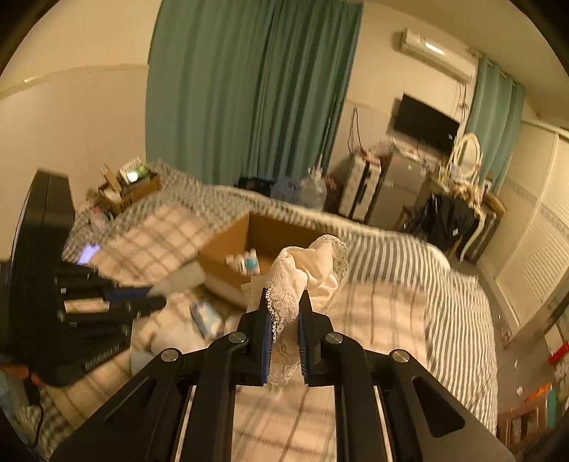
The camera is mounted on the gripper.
Judging by depth only, is the blue-white packet at x=206, y=318 nearer to the viewer than the spot at pixel x=403, y=99?

Yes.

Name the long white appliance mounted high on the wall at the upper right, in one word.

Aircon

Depth to the TV at x=425, y=123, please. Report lengths in m.

1.69 m.

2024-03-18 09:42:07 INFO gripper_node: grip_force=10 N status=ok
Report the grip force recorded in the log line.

The recorded grip force is 10 N.

in the picture how much farther away the spot at pixel x=443, y=134 is than the spot at pixel x=432, y=223
Report lengths in m.

0.43 m.

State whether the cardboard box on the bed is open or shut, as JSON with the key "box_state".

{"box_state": "open"}

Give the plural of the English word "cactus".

The plural of "cactus" is "cacti" or "cactuses".

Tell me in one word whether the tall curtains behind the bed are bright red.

No

